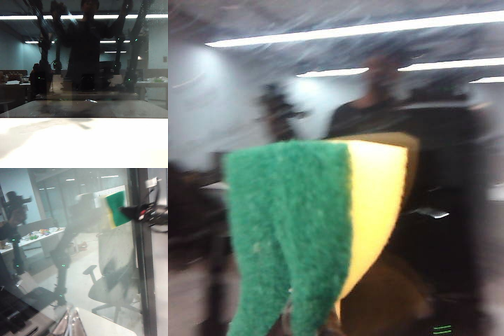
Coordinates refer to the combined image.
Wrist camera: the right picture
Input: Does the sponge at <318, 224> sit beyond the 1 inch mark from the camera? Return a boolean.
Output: True
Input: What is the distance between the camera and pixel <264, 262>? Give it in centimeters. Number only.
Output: 9.2
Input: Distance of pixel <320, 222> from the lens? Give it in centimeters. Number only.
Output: 8.3
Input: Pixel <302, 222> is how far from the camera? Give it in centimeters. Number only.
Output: 8.3
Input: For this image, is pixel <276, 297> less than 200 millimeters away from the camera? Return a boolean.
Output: True
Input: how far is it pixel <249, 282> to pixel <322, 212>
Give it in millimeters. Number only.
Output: 34
